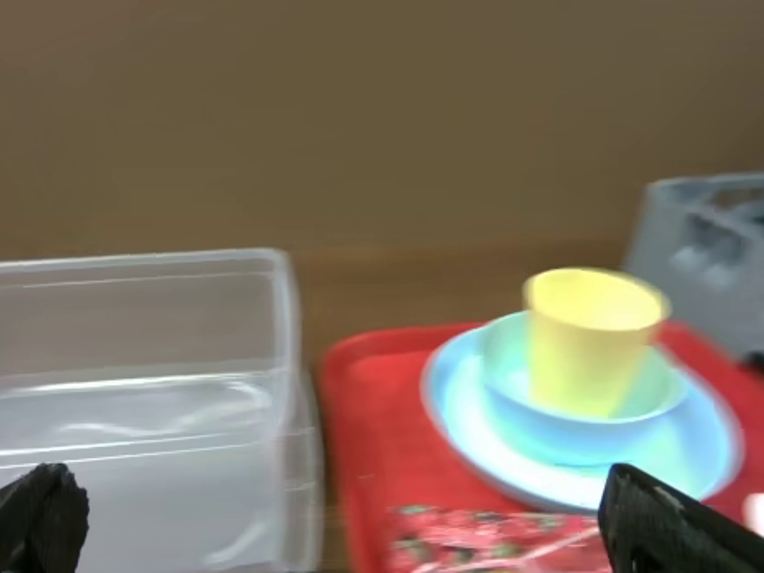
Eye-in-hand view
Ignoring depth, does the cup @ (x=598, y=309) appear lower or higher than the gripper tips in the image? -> In the image, the cup @ (x=598, y=309) appears higher than the gripper tips.
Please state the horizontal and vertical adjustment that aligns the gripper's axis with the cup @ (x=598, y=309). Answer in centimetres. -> Go 15.9 centimetres to the right and 8.1 centimetres down.
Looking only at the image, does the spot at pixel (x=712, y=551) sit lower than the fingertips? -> Yes.
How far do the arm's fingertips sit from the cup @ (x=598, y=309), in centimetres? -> I'd put it at 29.0 centimetres.
